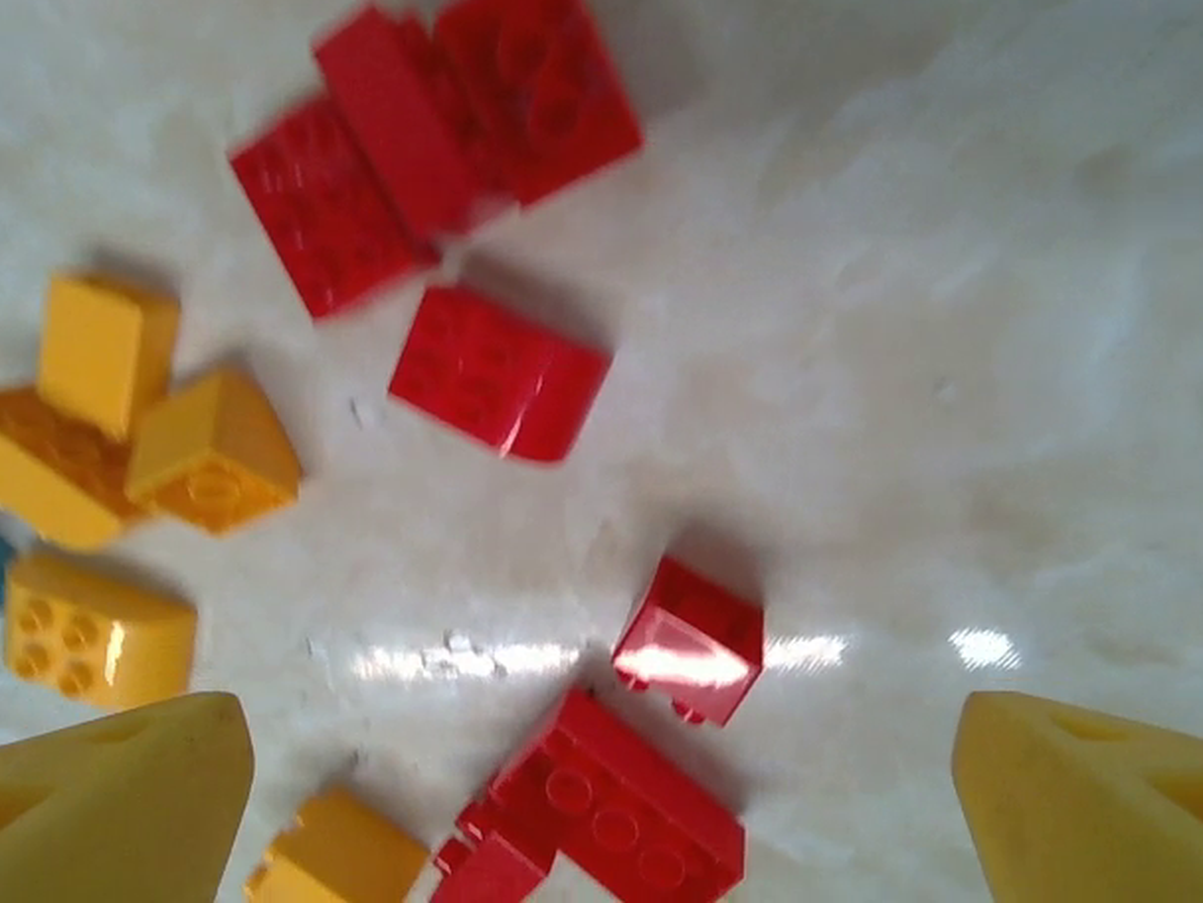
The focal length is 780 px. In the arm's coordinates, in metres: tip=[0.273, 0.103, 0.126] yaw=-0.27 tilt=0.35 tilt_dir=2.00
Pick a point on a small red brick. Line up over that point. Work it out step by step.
Small red brick: at (689, 638)
Going straight down, the gripper lands at: (701, 491)
Offset right in the image ≈ 0.000 m
Offset up in the image ≈ -0.028 m
Image right, in the arm's axes = (cos(yaw), sin(yaw)) = (cos(-0.27), sin(-0.27)) = (0.964, -0.267)
Image up, in the arm's axes = (-sin(yaw), cos(yaw)) = (0.267, 0.964)
Move = offset right * image right + offset up * image up = 0.000 * (0.964, -0.267) + (-0.028) * (0.267, 0.964) = (-0.007, -0.027) m
New position = tip + move = (0.273, 0.103) + (-0.007, -0.027) = (0.266, 0.076) m
Length of the move = sqrt((-0.007)^2 + (-0.027)^2) = 0.028 m
Already lined up (within 0.02 m)? 0.028 >= 0.02, so no
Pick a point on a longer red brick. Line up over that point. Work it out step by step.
Longer red brick: at (608, 810)
Going straight down, the gripper lands at: (701, 491)
Offset right in the image ≈ -0.020 m
Offset up in the image ≈ -0.083 m
Image right, in the arm's axes = (cos(yaw), sin(yaw)) = (cos(-0.27), sin(-0.27)) = (0.964, -0.267)
Image up, in the arm's axes = (-sin(yaw), cos(yaw)) = (0.267, 0.964)
Move = offset right * image right + offset up * image up = -0.020 * (0.964, -0.267) + (-0.083) * (0.267, 0.964) = (-0.041, -0.075) m
New position = tip + move = (0.273, 0.103) + (-0.041, -0.075) = (0.232, 0.028) m
Length of the move = sqrt((-0.041)^2 + (-0.075)^2) = 0.085 m
Already lined up (within 0.02 m)? 0.085 >= 0.02, so no
